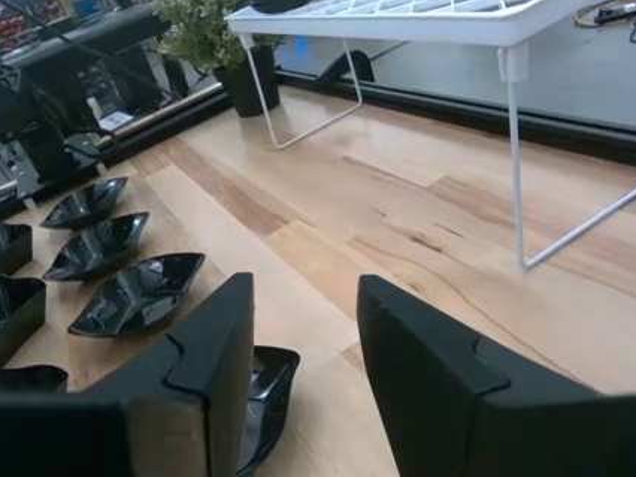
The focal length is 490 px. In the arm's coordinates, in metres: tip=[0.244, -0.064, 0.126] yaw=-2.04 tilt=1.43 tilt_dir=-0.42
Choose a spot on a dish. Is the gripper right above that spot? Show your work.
Dish: pixel (266, 380)
Where the gripper would land: below the picture
Gap right in the picture ≈ -0.049 m
Gap up in the picture ≈ 0.094 m
Picture right, in the arm's axes = (cos(yaw), sin(yaw)) = (cos(-2.04), sin(-2.04)) = (-0.452, -0.892)
Picture up, in the arm's axes = (-sin(yaw), cos(yaw)) = (0.892, -0.452)
Move = gap right · picture right + gap up · picture up = -0.049 · (-0.452, -0.892) + 0.094 · (0.892, -0.452) = (0.106, 0.001) m
Target = tip + move = (0.244, -0.064) + (0.106, 0.001) = (0.350, -0.063) m
Length of the move = √(0.106² + 0.001²) = 0.106 m
Lined up (within 0.02 m)? 0.106 ≥ 0.02, so no
